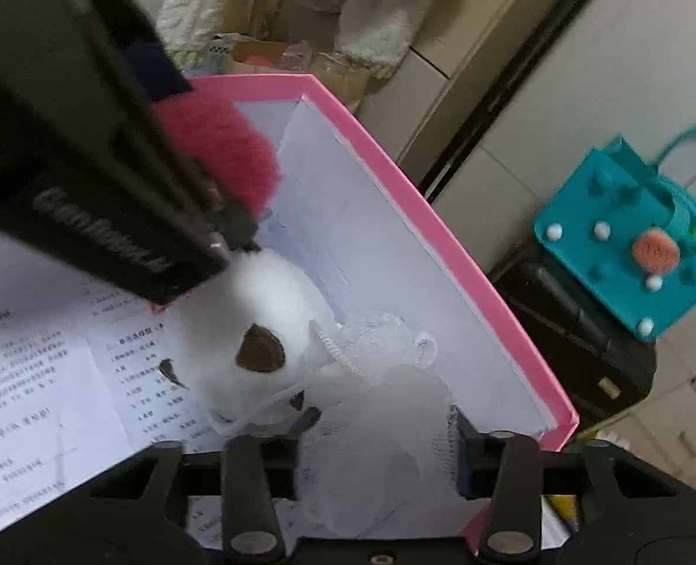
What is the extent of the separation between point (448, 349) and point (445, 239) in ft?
0.16

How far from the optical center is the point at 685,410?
75.1cm

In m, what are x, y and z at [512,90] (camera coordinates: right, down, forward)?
(0.304, -0.373, 0.731)

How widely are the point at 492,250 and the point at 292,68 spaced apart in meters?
0.60

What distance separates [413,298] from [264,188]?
0.08 meters

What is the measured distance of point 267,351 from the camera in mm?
158

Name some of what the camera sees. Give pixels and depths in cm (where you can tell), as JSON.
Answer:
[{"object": "white mesh sponge", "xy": [389, 429]}, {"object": "white plush toy", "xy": [249, 336], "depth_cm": 15.8}]

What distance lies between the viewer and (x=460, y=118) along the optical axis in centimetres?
104.4

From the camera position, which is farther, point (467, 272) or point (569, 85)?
point (569, 85)

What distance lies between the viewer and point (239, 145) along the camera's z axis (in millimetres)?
139

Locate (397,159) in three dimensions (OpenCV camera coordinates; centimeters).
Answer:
(12.7, -32.7, 112.2)

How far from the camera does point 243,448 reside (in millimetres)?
92

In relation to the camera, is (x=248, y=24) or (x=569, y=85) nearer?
(x=569, y=85)

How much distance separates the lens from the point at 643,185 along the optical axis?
1.742ft

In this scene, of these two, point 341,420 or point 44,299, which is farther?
point 44,299

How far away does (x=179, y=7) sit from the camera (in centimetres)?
60.9

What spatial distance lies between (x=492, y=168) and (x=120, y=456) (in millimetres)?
844

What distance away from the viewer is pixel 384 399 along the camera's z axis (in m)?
0.13
